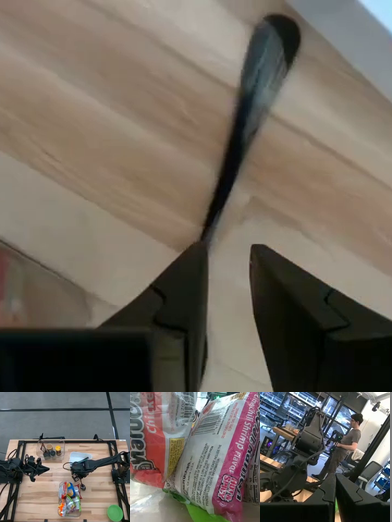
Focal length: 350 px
<question>From the wrist cam's point of view, where is the dark long-handled spoon near (243, 120) relative to the gripper's aim, horizontally and vertically? In m, please. Tell me briefly.</question>
<answer>Correction is 0.009 meters right and 0.034 meters up.</answer>
<question>Ignoring left-right and up-down, how far ahead of the fingers along the tool axis is the dark long-handled spoon near (243, 120)? In m, please. Tell me briefly.</question>
<answer>Something like 0.060 meters.</answer>
